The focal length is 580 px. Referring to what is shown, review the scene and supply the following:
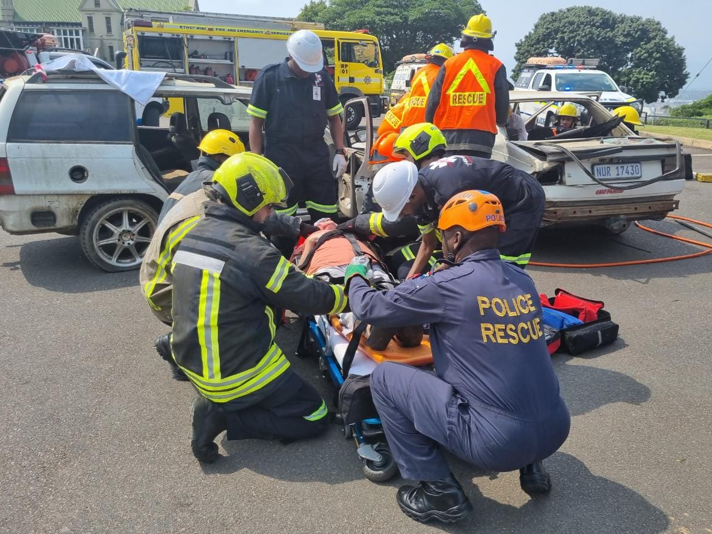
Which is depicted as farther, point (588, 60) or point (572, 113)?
point (588, 60)

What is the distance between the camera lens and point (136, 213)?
5518mm

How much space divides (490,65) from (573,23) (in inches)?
1467

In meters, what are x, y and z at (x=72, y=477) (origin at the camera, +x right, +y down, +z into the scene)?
(-1.39, 1.03, 2.82)

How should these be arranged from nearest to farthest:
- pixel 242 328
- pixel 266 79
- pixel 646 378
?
pixel 242 328
pixel 646 378
pixel 266 79

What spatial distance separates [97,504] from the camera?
264cm

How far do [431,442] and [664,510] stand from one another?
3.61ft

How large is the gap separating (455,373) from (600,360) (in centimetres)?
194

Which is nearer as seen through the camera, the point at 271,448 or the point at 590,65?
the point at 271,448

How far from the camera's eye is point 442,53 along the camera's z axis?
6.19 metres

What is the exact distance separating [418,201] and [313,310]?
44.5 inches

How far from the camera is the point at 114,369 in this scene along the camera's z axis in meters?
3.84

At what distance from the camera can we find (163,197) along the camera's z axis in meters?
5.51

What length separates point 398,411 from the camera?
262 cm

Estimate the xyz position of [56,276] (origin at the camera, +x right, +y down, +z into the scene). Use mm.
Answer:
(-2855, 86, 5478)

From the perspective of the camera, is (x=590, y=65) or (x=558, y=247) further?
(x=590, y=65)

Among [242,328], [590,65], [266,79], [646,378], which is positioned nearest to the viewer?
[242,328]

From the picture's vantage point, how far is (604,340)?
4107 millimetres

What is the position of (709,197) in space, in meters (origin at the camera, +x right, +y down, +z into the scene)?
(5.40, -1.07, 8.92)

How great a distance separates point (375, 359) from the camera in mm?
3072

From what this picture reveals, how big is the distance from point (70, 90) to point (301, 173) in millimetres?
2207

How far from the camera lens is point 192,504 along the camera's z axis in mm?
2655

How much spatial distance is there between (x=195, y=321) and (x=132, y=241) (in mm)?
3112
